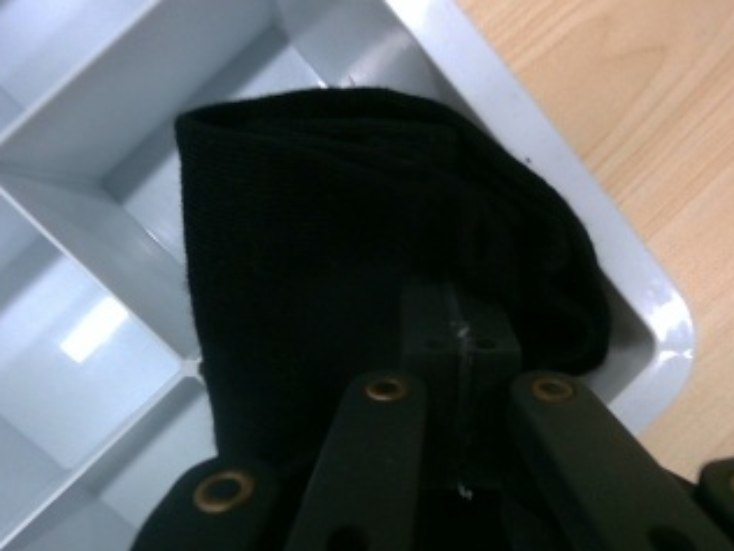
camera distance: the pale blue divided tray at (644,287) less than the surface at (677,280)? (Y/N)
Y.

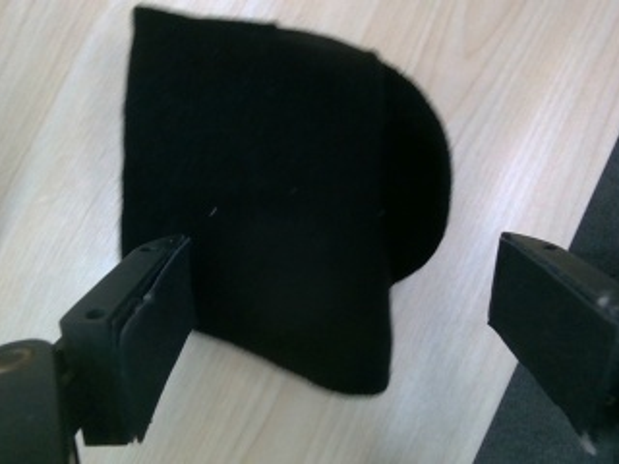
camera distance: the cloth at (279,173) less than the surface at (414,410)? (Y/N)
Y.

